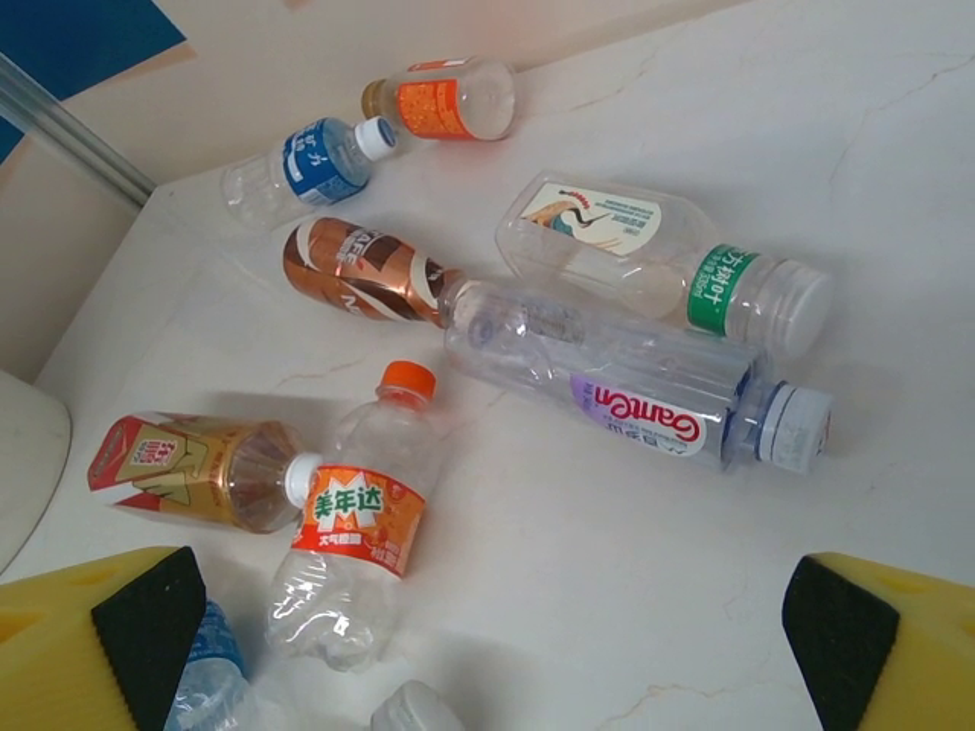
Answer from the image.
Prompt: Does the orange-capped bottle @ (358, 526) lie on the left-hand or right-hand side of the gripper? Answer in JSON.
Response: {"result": "left"}

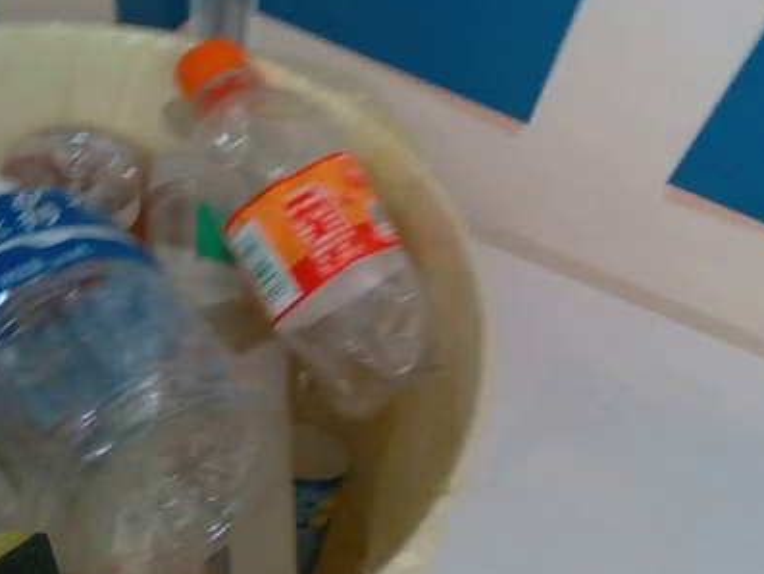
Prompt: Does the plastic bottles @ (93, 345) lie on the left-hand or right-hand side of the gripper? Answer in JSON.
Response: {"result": "left"}

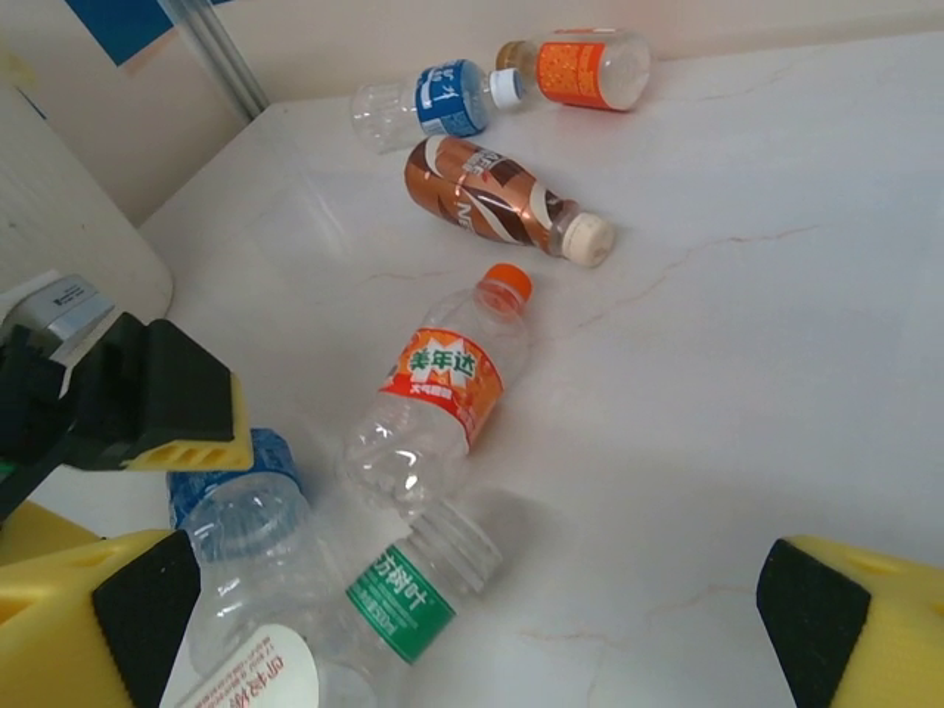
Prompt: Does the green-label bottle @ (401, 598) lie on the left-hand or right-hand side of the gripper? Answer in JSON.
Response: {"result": "left"}

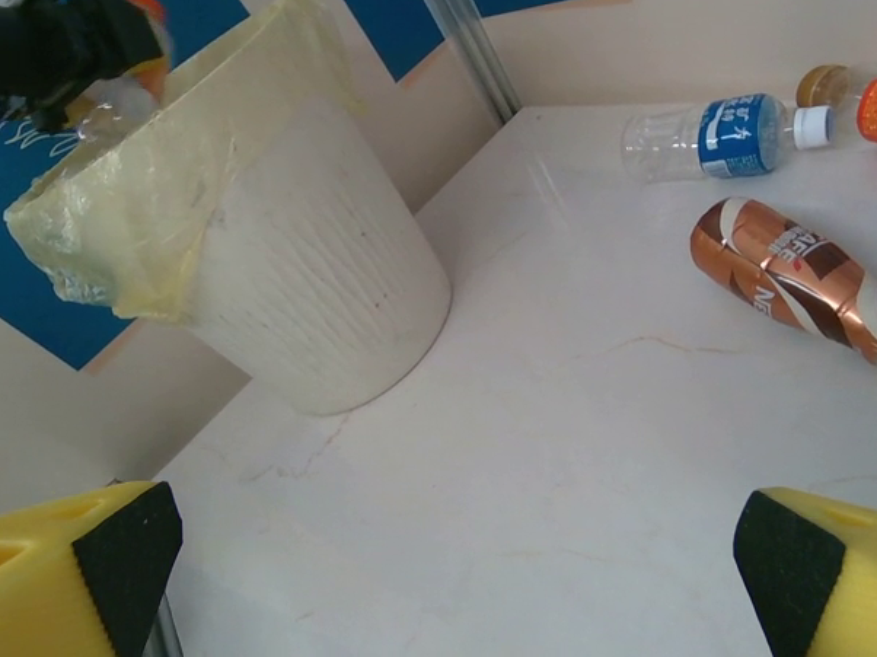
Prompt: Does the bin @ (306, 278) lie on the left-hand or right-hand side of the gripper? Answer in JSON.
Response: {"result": "left"}

